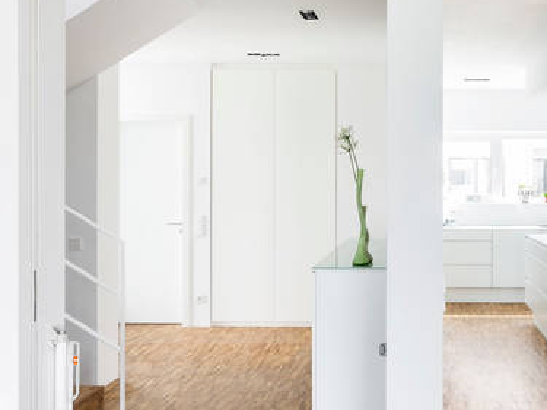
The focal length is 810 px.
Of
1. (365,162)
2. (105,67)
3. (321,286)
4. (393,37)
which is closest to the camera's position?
(393,37)

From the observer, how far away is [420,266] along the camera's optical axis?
9.45ft

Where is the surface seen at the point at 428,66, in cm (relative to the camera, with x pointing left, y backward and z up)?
(-56, -285, 50)

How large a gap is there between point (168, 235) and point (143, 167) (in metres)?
0.72

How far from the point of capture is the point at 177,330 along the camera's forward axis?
315 inches

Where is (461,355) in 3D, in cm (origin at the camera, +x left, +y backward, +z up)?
(-155, -649, -123)

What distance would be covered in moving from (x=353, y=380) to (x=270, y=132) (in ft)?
14.5

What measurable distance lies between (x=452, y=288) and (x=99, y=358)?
4736 mm

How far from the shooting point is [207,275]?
811cm

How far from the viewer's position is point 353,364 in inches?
154

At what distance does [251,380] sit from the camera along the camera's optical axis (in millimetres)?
5973

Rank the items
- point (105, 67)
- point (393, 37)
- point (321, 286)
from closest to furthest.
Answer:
point (393, 37)
point (321, 286)
point (105, 67)

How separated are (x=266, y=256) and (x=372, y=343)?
4.19m

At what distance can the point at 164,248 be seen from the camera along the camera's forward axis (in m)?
8.24

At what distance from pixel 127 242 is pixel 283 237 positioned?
1.57 meters

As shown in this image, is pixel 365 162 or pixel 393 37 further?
pixel 365 162

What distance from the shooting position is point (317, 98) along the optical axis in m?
7.97

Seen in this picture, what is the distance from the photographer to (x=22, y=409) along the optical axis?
10.3 feet

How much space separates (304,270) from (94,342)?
9.24ft

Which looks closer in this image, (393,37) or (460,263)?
(393,37)

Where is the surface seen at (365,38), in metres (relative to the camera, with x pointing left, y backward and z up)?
(-0.77, -6.58, 1.37)

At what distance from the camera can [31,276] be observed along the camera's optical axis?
3195 mm
